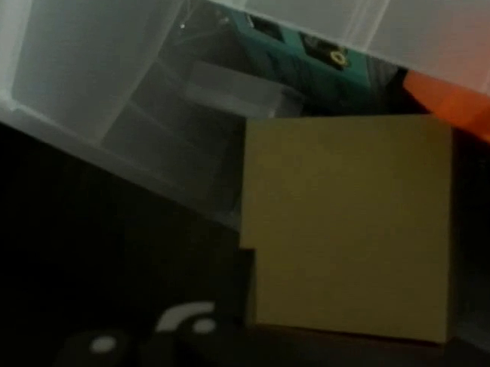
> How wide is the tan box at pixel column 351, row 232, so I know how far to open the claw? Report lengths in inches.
3.8
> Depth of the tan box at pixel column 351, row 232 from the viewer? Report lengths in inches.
9.7
